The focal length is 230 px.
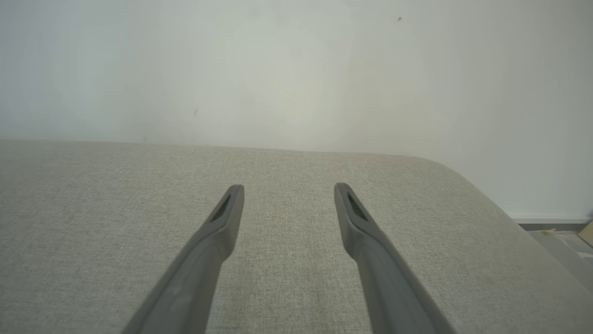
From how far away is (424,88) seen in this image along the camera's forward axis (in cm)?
45.8

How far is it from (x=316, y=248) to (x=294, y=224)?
32 mm

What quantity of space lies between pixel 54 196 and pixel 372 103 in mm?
505

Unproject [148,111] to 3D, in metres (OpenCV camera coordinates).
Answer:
(-0.304, -0.152, 0.461)

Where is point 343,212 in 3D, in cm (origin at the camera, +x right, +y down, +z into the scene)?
(1.9, 1.1, 9.4)

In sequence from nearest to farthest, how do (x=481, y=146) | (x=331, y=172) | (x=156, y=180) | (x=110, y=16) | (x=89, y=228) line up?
(x=89, y=228)
(x=156, y=180)
(x=331, y=172)
(x=110, y=16)
(x=481, y=146)

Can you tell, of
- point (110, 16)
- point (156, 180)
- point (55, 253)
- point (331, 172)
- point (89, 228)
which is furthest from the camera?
point (110, 16)

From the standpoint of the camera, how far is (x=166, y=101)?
45.2cm

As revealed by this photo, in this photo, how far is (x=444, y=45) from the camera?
0.42m

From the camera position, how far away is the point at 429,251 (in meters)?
0.21

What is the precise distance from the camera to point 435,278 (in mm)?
187

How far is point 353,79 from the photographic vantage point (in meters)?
0.44

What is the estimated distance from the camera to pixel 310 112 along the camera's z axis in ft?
1.56

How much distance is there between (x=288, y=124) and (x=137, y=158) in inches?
11.49

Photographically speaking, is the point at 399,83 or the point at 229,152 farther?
the point at 399,83

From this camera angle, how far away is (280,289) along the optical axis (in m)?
0.16

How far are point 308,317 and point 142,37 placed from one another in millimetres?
508

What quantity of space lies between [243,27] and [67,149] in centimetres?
32.7

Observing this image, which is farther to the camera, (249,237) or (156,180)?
(156,180)

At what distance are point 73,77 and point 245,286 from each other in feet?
1.80

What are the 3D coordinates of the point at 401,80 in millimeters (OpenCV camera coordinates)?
(210, -208, 449)

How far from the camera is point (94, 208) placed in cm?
20.4

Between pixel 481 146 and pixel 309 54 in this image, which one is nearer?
pixel 309 54
